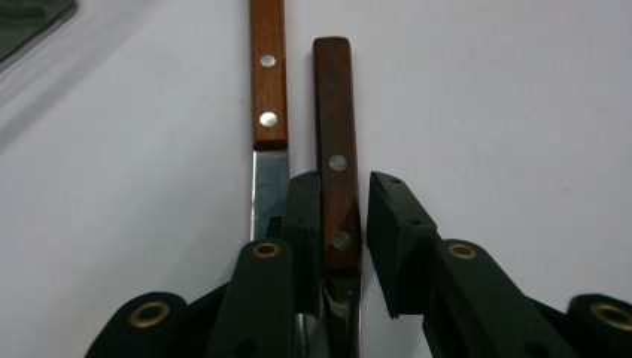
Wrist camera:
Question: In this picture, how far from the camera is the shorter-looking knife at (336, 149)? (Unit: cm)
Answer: 9.9 cm

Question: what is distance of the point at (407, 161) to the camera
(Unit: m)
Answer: 0.122 m

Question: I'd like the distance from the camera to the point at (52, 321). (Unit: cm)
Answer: 9.7 cm

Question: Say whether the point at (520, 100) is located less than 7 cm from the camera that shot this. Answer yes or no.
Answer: no

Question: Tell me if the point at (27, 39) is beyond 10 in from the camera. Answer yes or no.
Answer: no

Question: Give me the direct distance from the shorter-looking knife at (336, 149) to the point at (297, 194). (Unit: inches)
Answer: 0.8 in

